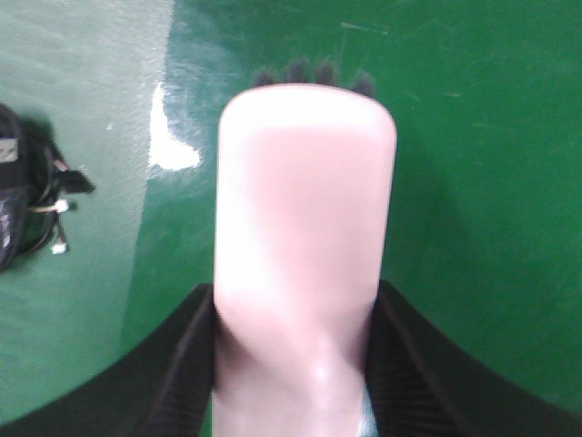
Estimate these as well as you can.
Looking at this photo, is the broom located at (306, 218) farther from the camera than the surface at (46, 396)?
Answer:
No
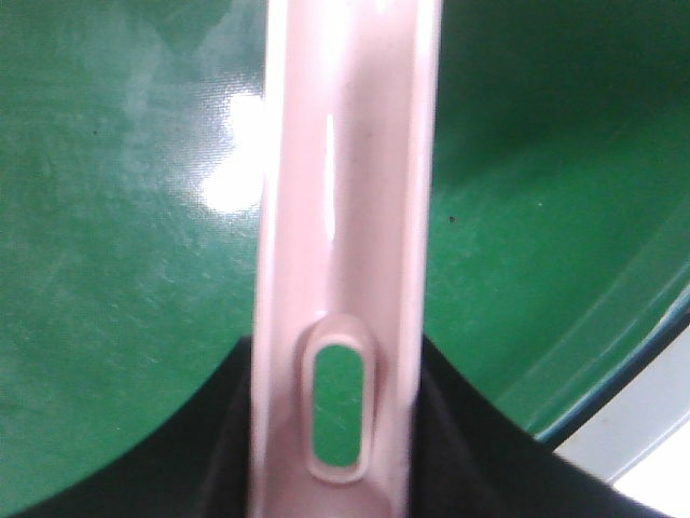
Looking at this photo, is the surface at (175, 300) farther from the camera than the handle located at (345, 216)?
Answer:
Yes
